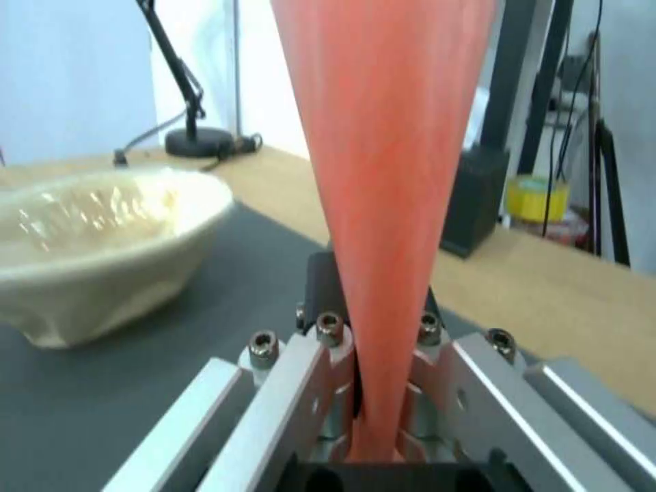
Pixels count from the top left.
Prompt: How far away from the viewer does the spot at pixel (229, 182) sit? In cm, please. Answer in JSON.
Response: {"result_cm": 58.0}

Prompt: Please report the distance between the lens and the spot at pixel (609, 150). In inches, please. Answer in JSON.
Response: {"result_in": 62.5}

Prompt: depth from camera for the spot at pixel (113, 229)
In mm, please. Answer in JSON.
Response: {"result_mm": 317}

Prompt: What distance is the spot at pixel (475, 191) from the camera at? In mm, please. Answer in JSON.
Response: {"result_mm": 395}

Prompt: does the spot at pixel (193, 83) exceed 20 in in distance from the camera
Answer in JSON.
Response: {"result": true}

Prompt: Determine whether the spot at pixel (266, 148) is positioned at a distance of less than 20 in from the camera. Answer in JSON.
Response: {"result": false}

